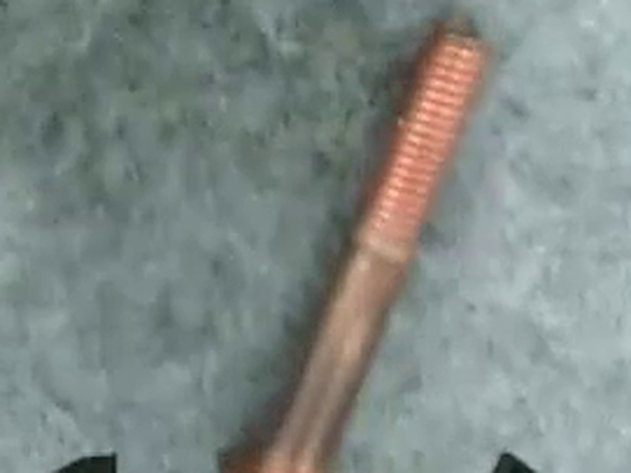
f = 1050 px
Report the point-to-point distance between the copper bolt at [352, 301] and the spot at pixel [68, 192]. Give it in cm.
4.3 cm
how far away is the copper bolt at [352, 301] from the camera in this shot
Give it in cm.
14.9 cm
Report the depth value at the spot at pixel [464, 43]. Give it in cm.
14.5 cm
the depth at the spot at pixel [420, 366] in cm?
16.2 cm
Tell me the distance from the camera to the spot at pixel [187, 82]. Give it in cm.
14.7 cm
